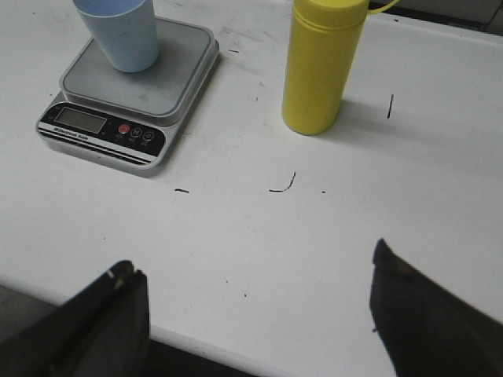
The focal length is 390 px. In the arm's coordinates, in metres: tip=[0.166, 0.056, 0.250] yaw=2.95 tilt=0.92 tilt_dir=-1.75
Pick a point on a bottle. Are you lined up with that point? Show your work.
Bottle: pixel (318, 66)
Going straight down, the gripper lands at: (265, 373)
Offset right in the image ≈ 0.055 m
Offset up in the image ≈ 0.231 m
Image right, in the arm's axes = (cos(yaw), sin(yaw)) = (cos(2.95), sin(2.95)) = (-0.982, 0.190)
Image up, in the arm's axes = (-sin(yaw), cos(yaw)) = (-0.190, -0.982)
Move = offset right × image right + offset up × image up = 0.055 × (-0.982, 0.190) + 0.231 × (-0.190, -0.982) = (-0.098, -0.216) m
Goal = tip + move = (0.166, 0.056) + (-0.098, -0.216) = (0.068, -0.160) m
Distance to move = √((-0.098)² + (-0.216)²) = 0.237 m
Lined up (within 0.02 m)? 0.237 ≥ 0.02, so no
